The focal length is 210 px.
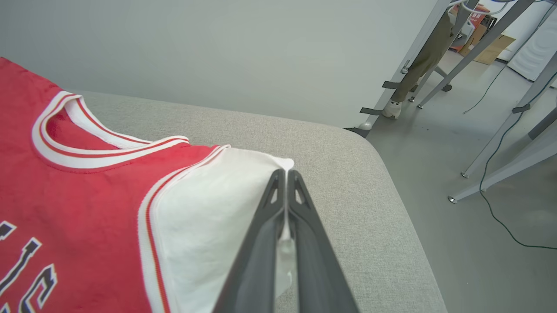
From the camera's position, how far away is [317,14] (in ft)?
1.52

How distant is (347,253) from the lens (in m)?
0.27

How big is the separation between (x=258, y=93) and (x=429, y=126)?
50.25 inches

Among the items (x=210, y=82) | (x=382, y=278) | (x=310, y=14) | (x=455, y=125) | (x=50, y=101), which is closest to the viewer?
(x=50, y=101)

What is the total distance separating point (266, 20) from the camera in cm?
47.8

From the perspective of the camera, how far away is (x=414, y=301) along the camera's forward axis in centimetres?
24.4

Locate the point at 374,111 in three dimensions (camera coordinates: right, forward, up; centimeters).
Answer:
(29.7, 64.9, 13.7)

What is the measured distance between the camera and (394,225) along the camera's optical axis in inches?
12.33

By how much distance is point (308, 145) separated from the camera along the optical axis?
39.1 centimetres

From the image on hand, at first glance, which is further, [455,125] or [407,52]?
[455,125]

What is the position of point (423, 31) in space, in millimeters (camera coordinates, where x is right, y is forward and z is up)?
(337, 477, 288)

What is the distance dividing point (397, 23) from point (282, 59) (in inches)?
10.76

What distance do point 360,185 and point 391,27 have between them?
1.261ft

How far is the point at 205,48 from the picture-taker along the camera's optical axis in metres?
0.53

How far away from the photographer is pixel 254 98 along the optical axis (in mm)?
631

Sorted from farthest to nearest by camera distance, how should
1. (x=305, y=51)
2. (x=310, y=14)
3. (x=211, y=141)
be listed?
(x=305, y=51), (x=310, y=14), (x=211, y=141)

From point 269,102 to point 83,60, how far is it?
52.2cm

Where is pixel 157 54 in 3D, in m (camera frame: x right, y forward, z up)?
(-0.308, 0.543, 0.263)

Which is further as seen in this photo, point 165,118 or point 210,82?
point 210,82

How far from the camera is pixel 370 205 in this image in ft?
1.07

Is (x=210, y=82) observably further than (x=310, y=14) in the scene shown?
Yes

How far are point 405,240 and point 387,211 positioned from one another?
0.04m

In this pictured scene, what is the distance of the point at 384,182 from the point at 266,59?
400 millimetres
